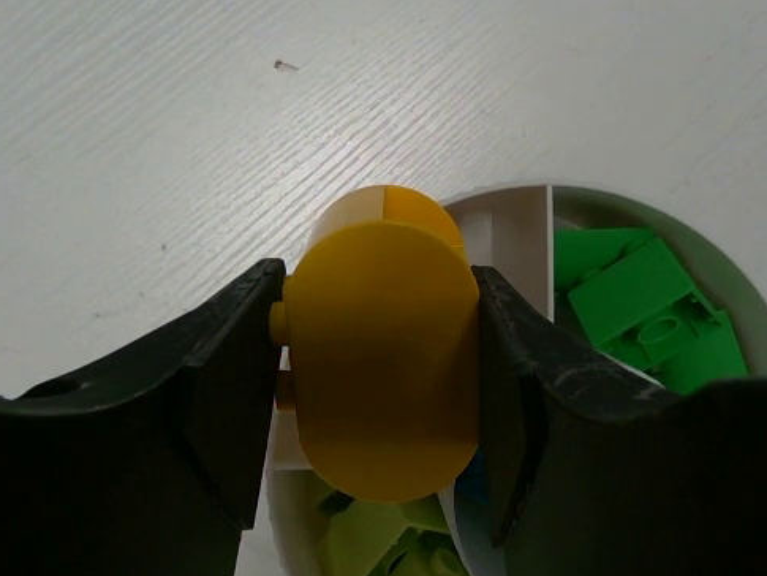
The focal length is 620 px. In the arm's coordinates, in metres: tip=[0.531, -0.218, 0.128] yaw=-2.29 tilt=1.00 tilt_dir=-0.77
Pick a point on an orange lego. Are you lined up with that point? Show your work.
Orange lego: at (385, 360)
Spot straight below the gripper: (378, 276)
Gap right in the image ≈ 0.001 m
Gap up in the image ≈ -0.016 m
Image right, in the arm's axes = (cos(yaw), sin(yaw)) = (cos(-2.29), sin(-2.29)) = (-0.659, -0.752)
Image up, in the arm's axes = (-sin(yaw), cos(yaw)) = (0.752, -0.659)
Move = gap right · image right + gap up · image up = 0.001 · (-0.659, -0.752) + (-0.016) · (0.752, -0.659) = (-0.013, 0.010) m
Target = tip + move = (0.531, -0.218) + (-0.013, 0.010) = (0.518, -0.208) m
Distance to move = √((-0.013)² + 0.010²) = 0.016 m
Lined up (within 0.02 m)? 0.016 < 0.02, so yes
